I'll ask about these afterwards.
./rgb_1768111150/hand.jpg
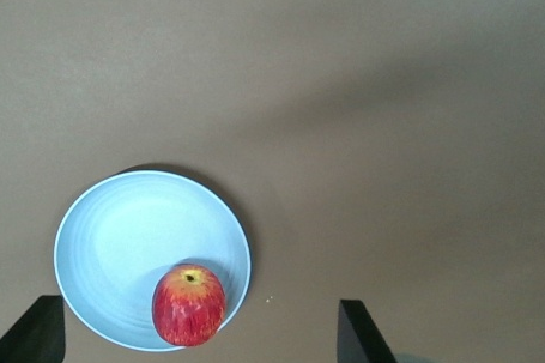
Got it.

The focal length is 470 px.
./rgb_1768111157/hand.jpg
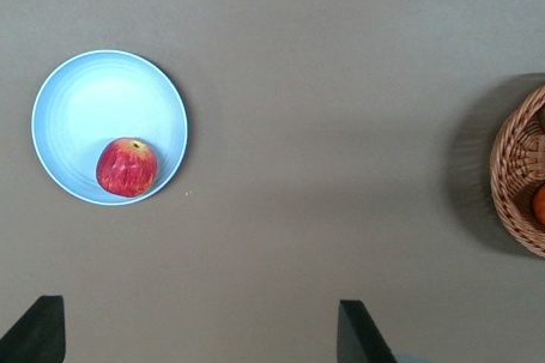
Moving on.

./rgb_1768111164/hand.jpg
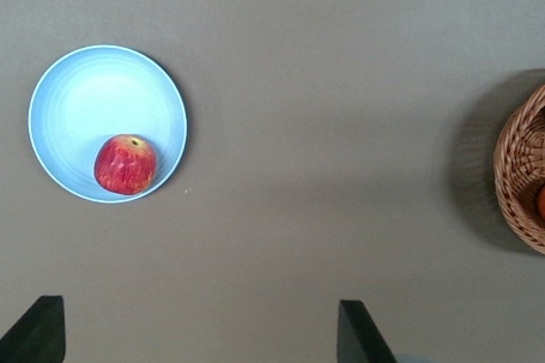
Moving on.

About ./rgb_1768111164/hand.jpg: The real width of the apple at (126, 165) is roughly 71 mm.
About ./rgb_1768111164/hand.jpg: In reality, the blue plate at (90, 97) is 199 mm wide.
